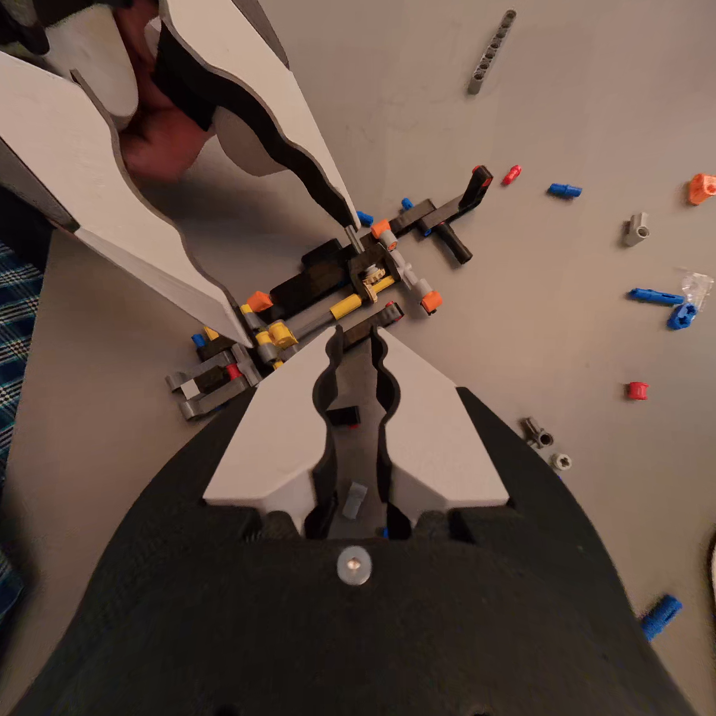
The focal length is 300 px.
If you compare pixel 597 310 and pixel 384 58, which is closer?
pixel 597 310

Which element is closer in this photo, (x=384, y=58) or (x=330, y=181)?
(x=330, y=181)

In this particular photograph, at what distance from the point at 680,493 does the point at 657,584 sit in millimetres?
45

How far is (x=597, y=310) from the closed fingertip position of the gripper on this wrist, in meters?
0.130

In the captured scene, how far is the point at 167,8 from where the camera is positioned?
94mm

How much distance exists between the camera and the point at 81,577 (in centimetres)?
14.9

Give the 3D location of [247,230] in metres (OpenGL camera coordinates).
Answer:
(-0.064, 0.075, -0.176)

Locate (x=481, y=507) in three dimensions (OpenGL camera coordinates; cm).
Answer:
(2.6, -3.1, -6.2)

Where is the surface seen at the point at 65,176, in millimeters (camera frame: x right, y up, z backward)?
(-83, 52, -86)

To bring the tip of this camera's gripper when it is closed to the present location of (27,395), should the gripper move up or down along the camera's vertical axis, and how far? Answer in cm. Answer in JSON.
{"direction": "down", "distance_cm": 3.5}

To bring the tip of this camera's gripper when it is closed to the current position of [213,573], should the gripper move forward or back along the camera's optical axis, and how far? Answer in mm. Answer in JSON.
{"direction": "back", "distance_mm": 104}

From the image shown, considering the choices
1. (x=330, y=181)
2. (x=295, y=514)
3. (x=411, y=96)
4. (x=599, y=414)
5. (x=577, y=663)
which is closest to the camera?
(x=577, y=663)

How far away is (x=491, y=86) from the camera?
18.6 cm

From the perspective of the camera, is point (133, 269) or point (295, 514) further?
point (133, 269)

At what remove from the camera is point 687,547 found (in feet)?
0.472

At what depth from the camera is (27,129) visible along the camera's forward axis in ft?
0.264

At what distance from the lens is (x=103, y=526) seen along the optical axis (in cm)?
15.2

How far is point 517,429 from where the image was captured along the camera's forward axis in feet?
0.509

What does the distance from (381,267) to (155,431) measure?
14.9cm

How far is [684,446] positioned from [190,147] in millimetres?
285

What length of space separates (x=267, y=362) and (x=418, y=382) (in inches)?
2.91

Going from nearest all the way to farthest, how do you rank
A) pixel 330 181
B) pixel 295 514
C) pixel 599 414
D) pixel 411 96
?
pixel 295 514 < pixel 330 181 < pixel 599 414 < pixel 411 96

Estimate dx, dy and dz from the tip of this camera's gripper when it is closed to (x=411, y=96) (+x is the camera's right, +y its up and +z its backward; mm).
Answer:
(33, 147, -34)

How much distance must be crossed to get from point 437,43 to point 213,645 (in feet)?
0.959

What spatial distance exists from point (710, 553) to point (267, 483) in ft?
0.701

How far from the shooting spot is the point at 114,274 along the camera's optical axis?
0.569 ft

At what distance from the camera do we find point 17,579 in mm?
129
